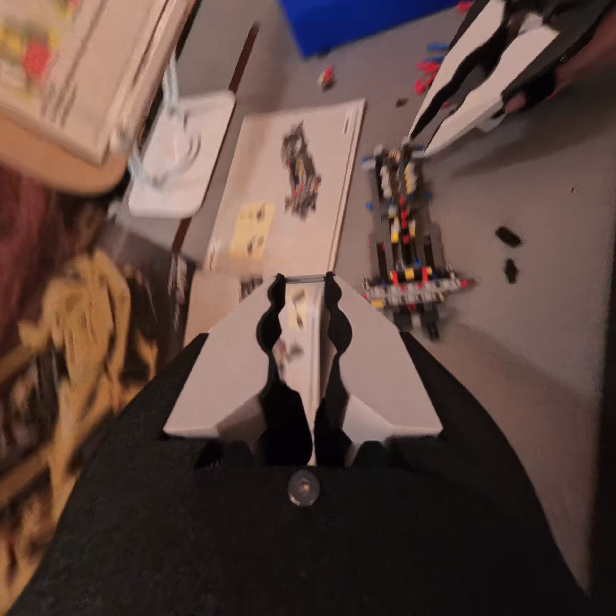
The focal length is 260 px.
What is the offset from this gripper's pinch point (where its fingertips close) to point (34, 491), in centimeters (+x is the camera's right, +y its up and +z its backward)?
(-21.7, -16.0, -5.3)

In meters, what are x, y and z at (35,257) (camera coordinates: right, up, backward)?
(-0.225, 0.042, -0.214)

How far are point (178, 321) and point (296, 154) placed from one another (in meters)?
0.284

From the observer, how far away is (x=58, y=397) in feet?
0.731

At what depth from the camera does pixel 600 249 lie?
23.5cm

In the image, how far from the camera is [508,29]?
21.6cm

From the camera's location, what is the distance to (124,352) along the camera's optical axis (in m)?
0.277

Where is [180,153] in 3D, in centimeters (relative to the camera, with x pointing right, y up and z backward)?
(-21.3, 25.8, -43.2)

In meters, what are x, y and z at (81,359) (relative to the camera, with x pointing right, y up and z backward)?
(-0.210, -0.048, -0.240)

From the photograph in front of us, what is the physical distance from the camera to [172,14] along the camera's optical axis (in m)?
0.293

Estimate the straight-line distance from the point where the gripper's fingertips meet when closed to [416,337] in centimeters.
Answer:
16.6

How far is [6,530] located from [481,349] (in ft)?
1.348

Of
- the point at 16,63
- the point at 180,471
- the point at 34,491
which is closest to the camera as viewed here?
the point at 180,471

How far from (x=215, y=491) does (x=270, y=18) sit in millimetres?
677

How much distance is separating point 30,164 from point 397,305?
0.379 meters

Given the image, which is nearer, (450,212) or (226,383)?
(226,383)

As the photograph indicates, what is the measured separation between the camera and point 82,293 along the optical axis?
24.4cm

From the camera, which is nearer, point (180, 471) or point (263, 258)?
point (180, 471)

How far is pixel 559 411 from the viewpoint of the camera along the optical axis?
0.719 feet

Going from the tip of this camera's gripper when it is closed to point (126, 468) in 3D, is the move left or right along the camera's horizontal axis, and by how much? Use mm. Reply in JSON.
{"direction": "left", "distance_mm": 39}

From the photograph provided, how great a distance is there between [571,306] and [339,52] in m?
0.452

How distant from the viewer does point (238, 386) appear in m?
0.074

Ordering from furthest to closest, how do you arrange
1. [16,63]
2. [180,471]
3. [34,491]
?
[16,63] → [34,491] → [180,471]

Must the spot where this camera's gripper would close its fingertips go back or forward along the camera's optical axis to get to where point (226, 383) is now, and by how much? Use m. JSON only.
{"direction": "back", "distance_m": 0.077}

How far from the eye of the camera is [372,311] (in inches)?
4.19

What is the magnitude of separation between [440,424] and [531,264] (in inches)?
10.59

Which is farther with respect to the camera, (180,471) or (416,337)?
(416,337)
